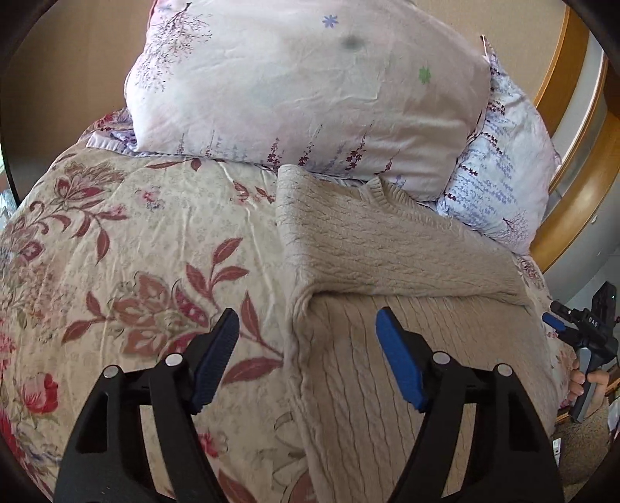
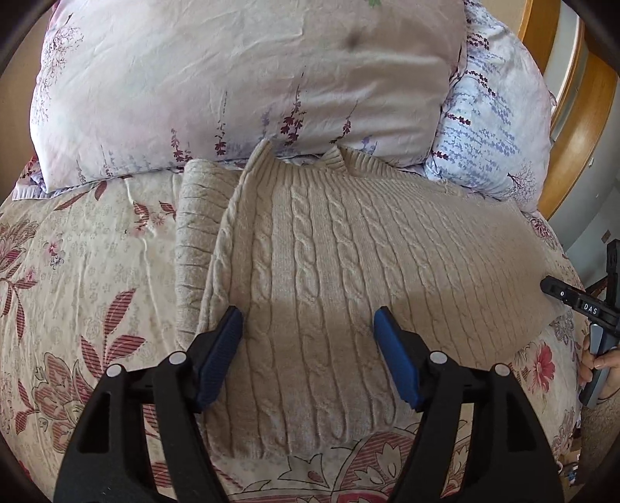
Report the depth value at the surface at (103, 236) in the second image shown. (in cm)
13.5 cm
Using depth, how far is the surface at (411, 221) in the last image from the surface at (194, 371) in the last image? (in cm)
18.0 cm
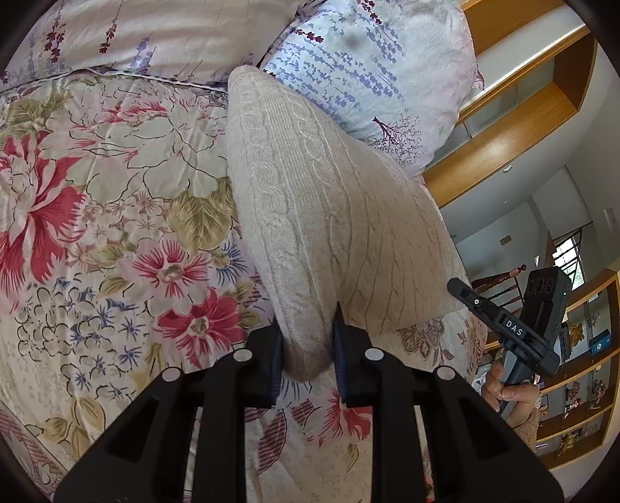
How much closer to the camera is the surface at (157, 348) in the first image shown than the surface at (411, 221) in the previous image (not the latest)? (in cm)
5.8 cm
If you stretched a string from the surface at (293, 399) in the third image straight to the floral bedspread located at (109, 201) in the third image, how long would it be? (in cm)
14.8 cm
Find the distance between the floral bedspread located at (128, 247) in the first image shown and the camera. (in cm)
16.0 cm
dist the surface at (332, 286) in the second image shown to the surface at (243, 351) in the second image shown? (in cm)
5.8 cm
